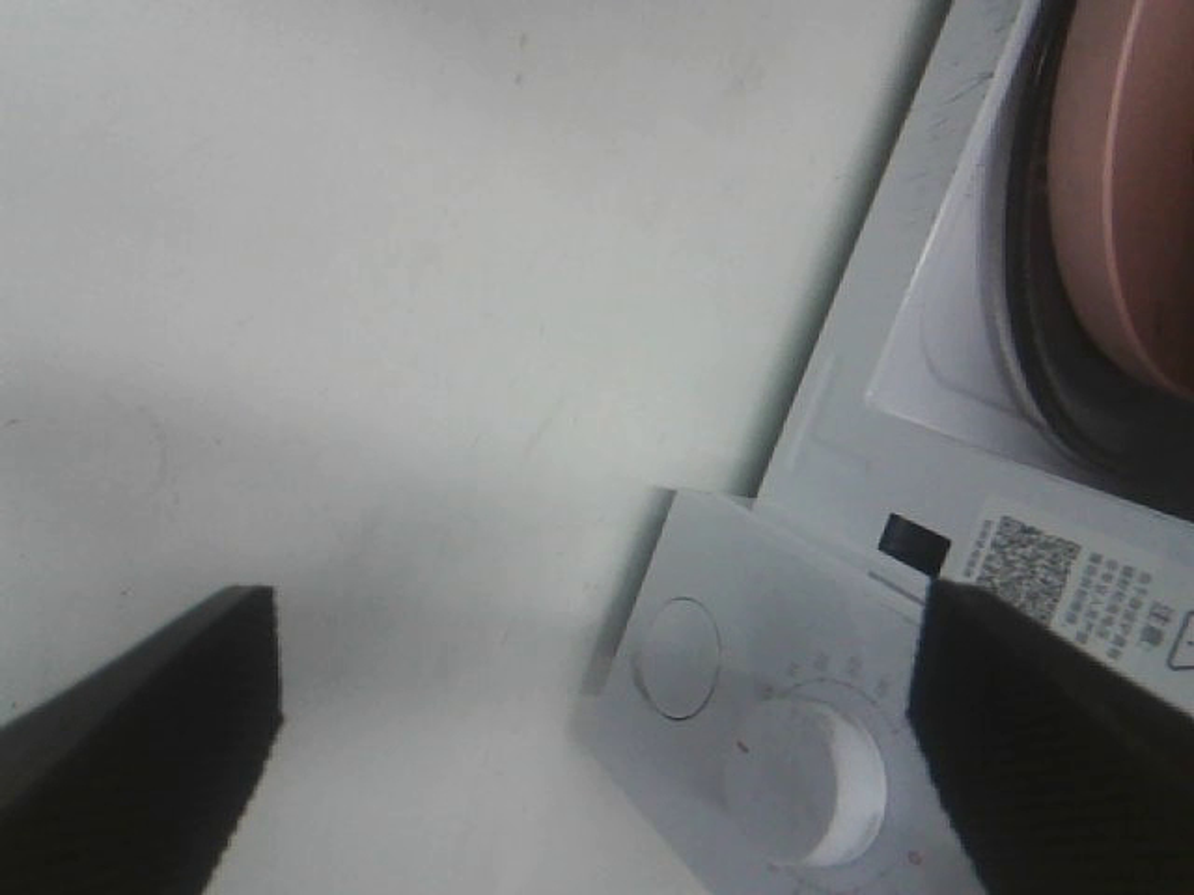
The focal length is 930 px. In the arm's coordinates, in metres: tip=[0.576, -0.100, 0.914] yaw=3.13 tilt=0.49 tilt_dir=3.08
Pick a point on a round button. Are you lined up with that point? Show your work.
Round button: at (678, 660)
Where the gripper would land: (302, 323)
Error right in the image ≈ 0.091 m
Error up in the image ≈ -0.105 m
Image right, in the arm's axes = (cos(yaw), sin(yaw)) = (cos(3.13), sin(3.13)) = (-1.000, 0.012)
Image up, in the arm's axes = (-sin(yaw), cos(yaw)) = (-0.012, -1.000)
Move = error right · image right + error up · image up = 0.091 · (-1.000, 0.012) + (-0.105) · (-0.012, -1.000) = (-0.090, 0.106) m
Target = tip + move = (0.576, -0.100) + (-0.090, 0.106) = (0.486, 0.006) m
Length of the move = √((-0.090)² + 0.106²) = 0.139 m
Lined up (within 0.02 m)? 0.139 ≥ 0.02, so no
